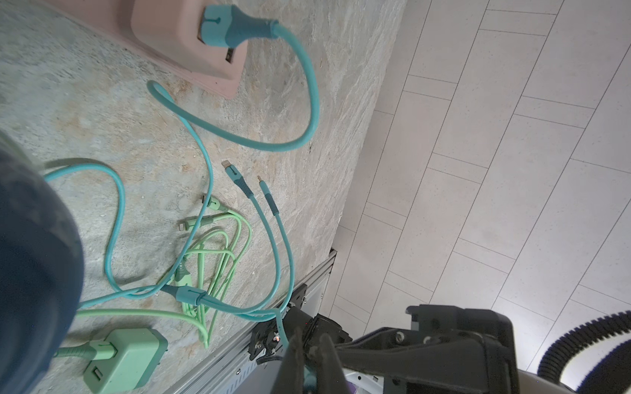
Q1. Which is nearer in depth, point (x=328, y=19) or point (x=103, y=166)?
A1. Comparing how far point (x=328, y=19) and point (x=103, y=166) are from the camera, the nearer is point (x=103, y=166).

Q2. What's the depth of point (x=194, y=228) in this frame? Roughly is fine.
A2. The distance between the lens and point (x=194, y=228) is 238 mm.

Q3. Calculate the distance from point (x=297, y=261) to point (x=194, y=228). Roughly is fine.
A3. Point (x=297, y=261) and point (x=194, y=228) are 315 mm apart.

